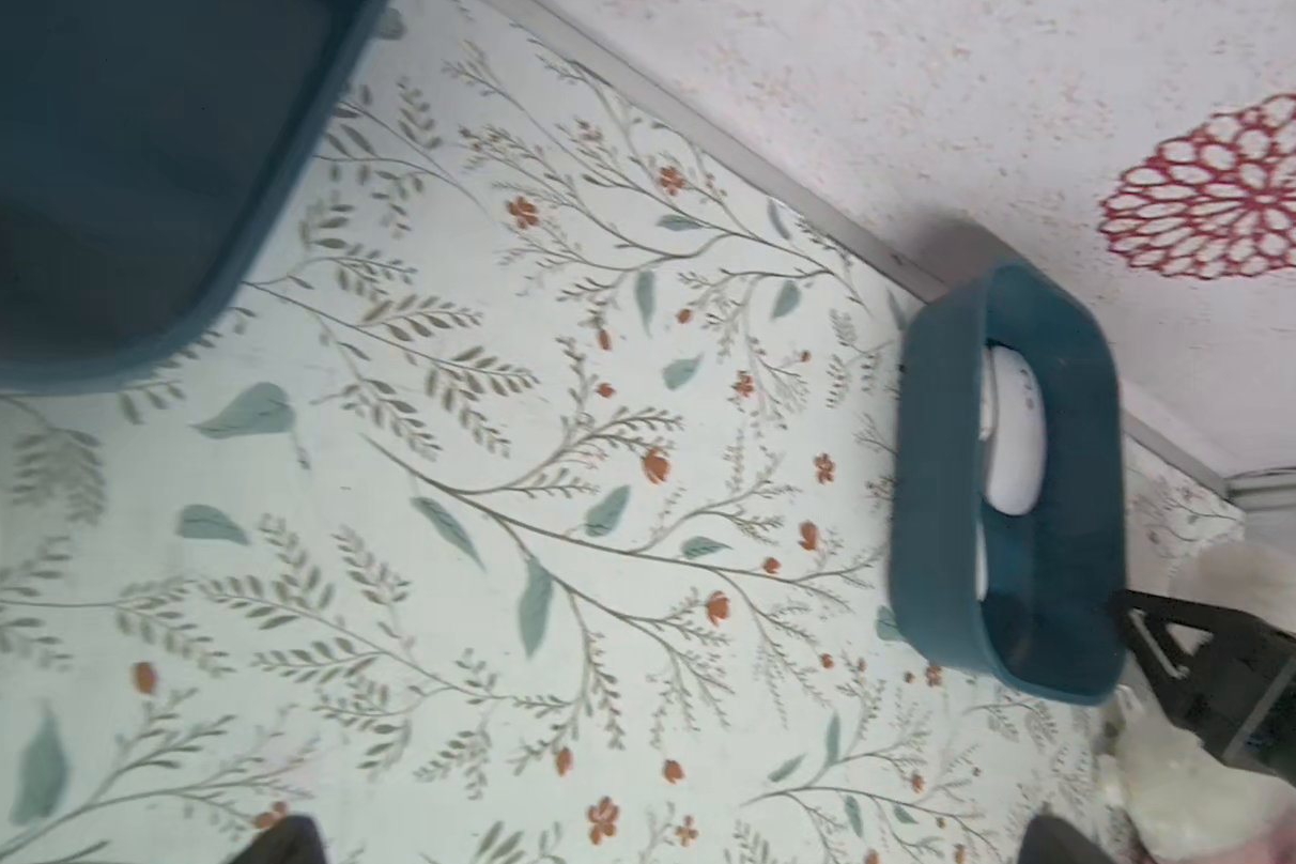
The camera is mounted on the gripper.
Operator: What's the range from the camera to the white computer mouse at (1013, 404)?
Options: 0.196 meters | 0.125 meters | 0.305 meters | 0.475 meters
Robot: 0.475 meters
